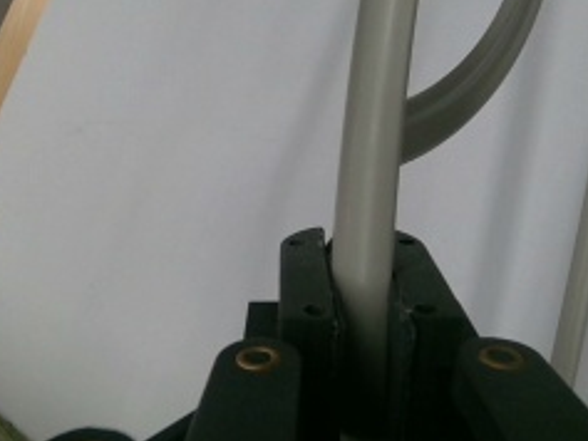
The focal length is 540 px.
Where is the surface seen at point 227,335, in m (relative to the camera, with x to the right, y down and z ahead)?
(-0.031, 0.053, 0.245)

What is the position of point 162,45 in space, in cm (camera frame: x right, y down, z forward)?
(-7.9, -10.5, 32.6)

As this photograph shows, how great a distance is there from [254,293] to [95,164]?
14.6 cm

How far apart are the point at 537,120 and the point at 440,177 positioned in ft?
0.135

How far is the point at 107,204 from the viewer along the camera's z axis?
1.015 ft

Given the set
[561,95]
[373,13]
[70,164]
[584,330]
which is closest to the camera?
[373,13]

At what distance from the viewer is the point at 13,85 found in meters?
0.396

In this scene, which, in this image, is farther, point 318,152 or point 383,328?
point 318,152

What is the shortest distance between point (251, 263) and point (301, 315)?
172 millimetres

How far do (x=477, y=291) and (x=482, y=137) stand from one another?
0.062 meters

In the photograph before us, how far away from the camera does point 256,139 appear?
10.64 inches

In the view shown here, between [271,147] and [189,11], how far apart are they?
4.67 inches

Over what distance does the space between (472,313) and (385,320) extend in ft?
0.404

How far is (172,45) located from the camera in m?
0.322

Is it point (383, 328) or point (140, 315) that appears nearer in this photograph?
point (383, 328)

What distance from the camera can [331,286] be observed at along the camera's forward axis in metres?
0.086

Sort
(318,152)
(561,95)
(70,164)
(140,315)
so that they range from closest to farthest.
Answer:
(561,95)
(318,152)
(140,315)
(70,164)

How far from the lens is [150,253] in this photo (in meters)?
0.282

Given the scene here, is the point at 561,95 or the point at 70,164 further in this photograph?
the point at 70,164

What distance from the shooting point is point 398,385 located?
8.0cm

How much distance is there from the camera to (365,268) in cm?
8.6

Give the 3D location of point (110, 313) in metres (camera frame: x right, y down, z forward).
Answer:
(-0.098, 0.050, 0.284)

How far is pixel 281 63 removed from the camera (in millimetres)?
277
